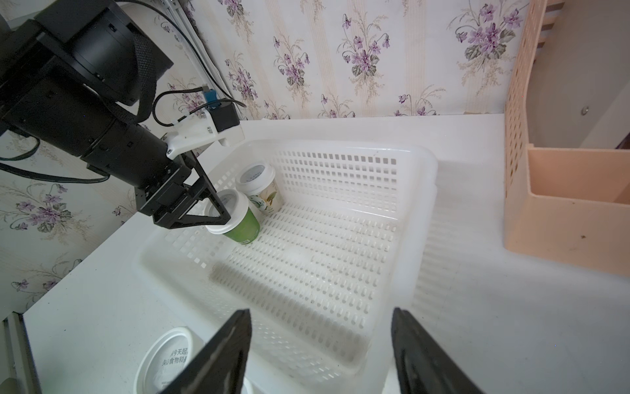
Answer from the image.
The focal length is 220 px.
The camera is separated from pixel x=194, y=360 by 6.8 cm.
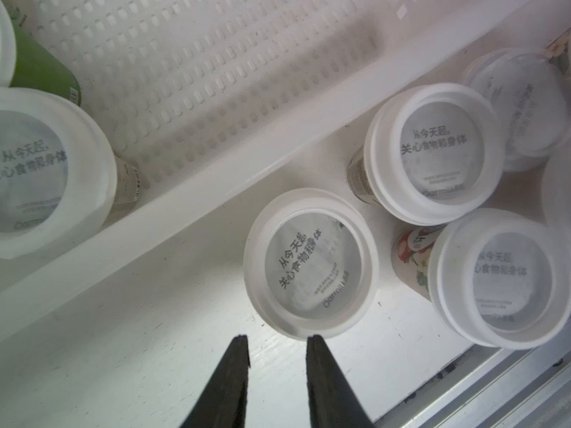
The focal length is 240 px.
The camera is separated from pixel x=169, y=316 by 18.4 cm.
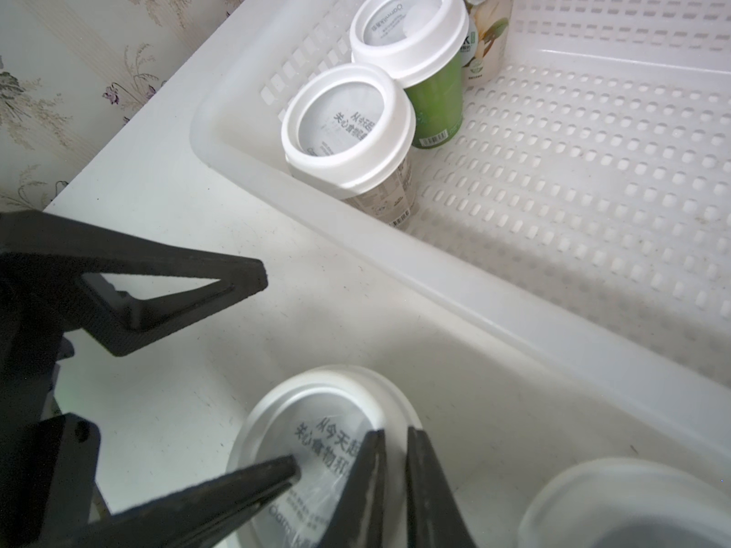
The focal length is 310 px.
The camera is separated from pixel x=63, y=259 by 10.6 cm.
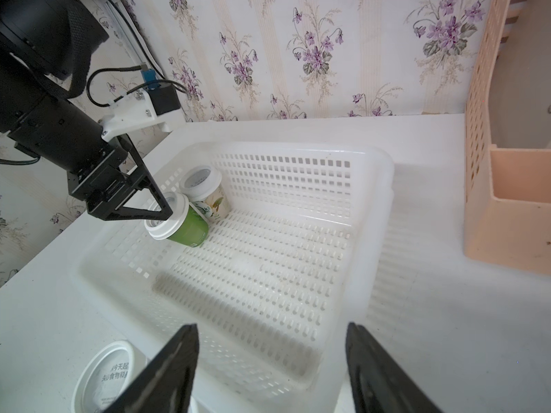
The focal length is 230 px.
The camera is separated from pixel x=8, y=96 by 18.3 cm.
